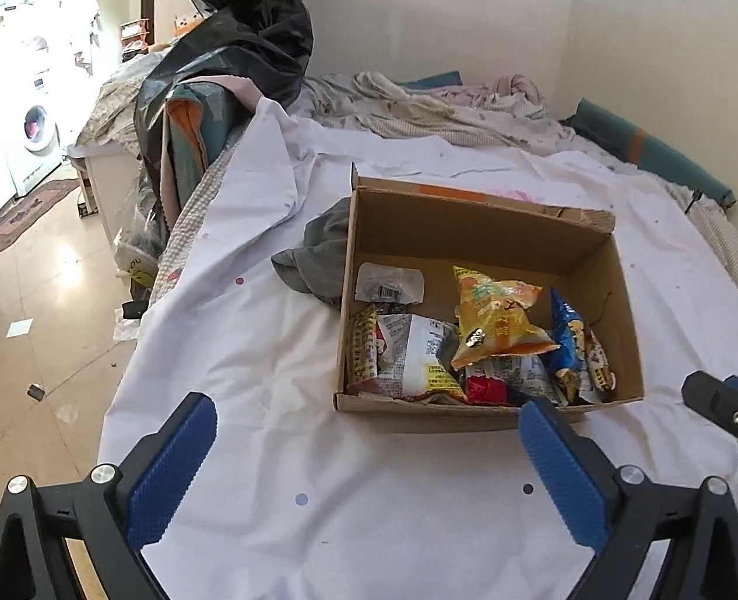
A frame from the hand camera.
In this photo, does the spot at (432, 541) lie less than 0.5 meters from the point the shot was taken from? yep
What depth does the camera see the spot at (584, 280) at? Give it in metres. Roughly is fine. about 0.37 meters
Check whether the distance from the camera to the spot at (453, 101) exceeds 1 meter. yep
